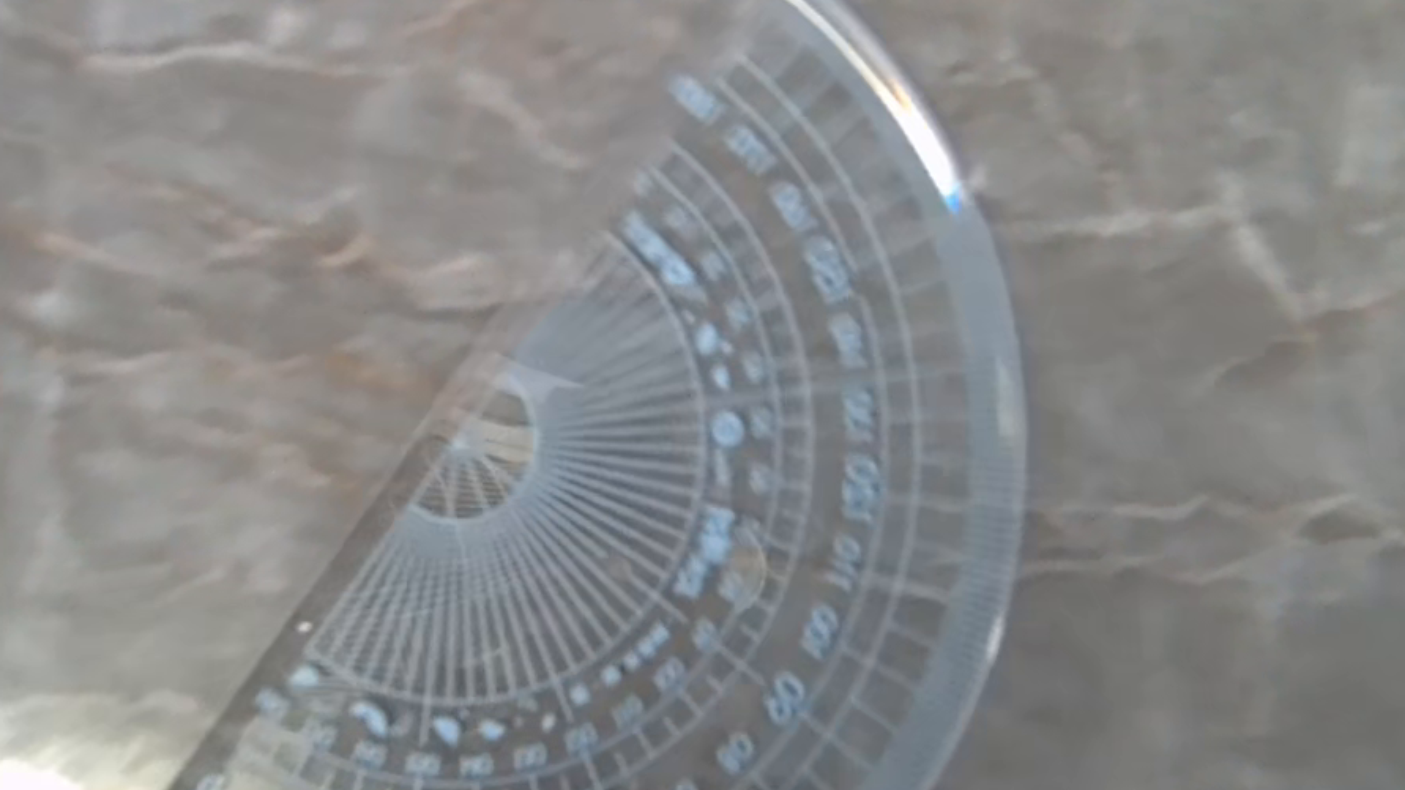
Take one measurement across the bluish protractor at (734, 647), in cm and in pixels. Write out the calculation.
True size ≈ 5.8 cm
Opposite edges: (424, 427), (932, 788)
Size in pixels = √((932 - 424)² + (788 - 427)²) = 623 px
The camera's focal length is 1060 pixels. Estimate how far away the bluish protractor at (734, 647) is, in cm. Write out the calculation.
Depth = focal length · true size / size in pixels = 1060 · 5.8 / 623 = 9.9 cm
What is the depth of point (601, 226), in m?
0.101
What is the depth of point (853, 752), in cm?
10.1
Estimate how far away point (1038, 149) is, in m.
0.104
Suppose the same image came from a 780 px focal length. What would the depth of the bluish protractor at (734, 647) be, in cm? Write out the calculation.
Depth = focal length · true size / size in pixels = 780 · 5.8 / 623 = 7.3 cm
